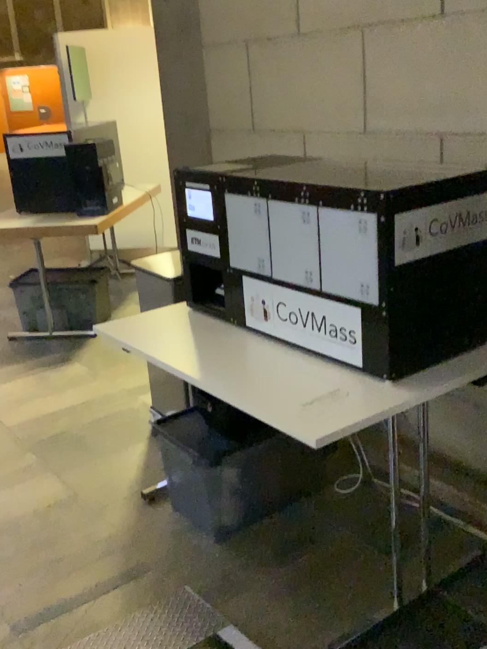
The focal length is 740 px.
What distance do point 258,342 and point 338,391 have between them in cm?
46

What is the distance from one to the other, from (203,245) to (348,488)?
3.54 feet

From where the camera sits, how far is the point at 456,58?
2486 mm

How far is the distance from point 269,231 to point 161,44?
194cm

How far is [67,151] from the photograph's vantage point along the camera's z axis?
4.87 meters

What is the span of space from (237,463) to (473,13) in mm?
1696

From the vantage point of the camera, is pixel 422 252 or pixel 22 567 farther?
pixel 22 567

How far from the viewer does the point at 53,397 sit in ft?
12.5

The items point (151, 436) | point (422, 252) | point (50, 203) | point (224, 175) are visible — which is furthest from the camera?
point (50, 203)

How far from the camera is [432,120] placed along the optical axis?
265 cm

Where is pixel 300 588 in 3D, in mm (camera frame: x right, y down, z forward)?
(175, 810, 2278)

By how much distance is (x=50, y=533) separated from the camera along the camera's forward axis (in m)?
2.66

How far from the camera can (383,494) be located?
2733mm

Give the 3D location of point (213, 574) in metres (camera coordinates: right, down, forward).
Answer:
(-0.09, 0.80, 2.37)

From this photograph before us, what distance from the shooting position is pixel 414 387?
1.94 m

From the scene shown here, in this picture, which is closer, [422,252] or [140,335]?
[422,252]

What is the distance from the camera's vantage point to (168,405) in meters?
2.99

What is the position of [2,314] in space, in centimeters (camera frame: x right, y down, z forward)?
(-161, -7, 499)

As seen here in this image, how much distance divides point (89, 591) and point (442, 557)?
1126mm

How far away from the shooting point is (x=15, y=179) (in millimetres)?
4891

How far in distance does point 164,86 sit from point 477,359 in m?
2.45

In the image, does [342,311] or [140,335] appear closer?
[342,311]

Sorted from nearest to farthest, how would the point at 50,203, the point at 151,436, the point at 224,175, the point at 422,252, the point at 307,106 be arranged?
the point at 422,252 → the point at 224,175 → the point at 151,436 → the point at 307,106 → the point at 50,203
